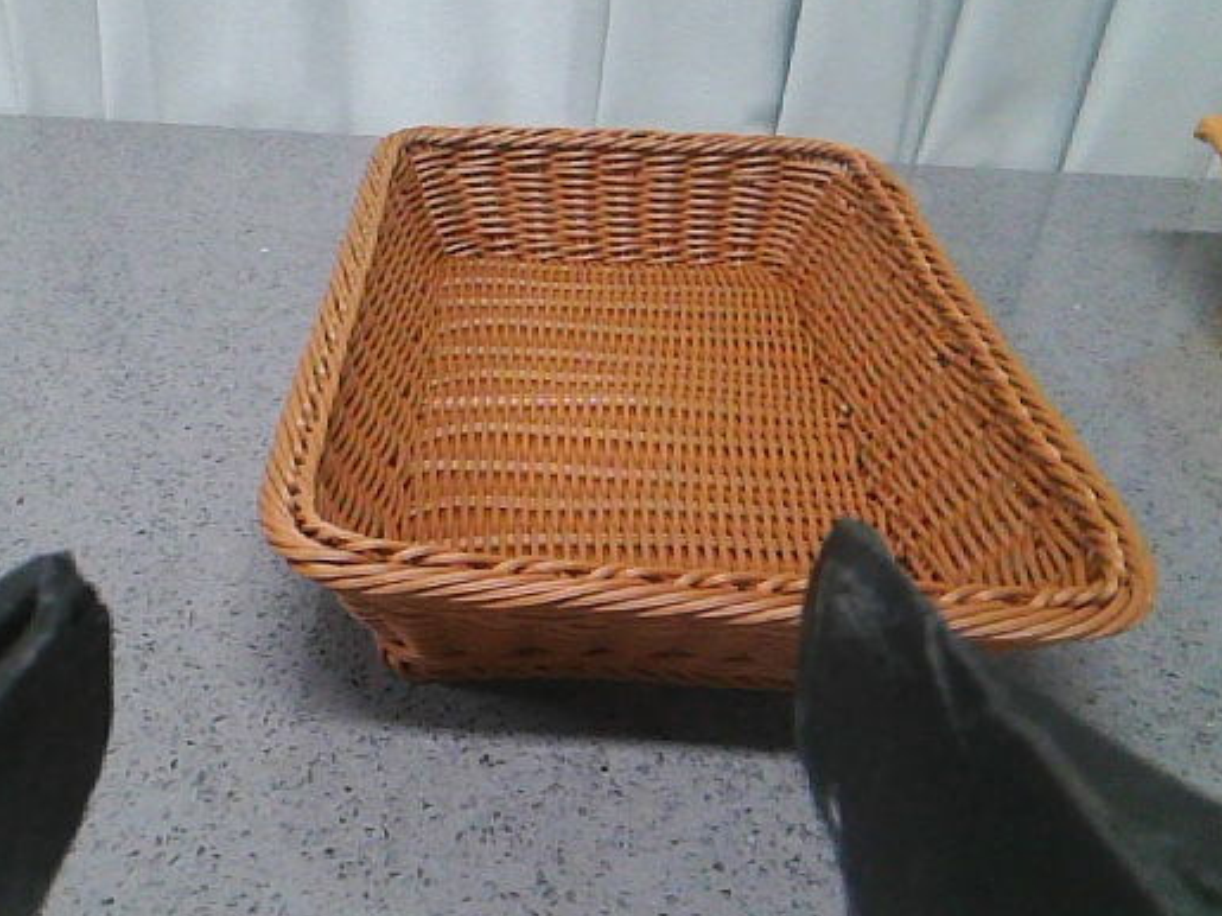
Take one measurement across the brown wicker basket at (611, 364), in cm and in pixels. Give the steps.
Actual span ≈ 24.3 cm
Edges: (291, 398), (1061, 419)
Span in the image = √((1061 − 291)² + (419 − 398)²) = 770 px
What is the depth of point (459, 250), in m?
0.583
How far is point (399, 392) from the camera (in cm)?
44.4
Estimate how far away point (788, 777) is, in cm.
32.8
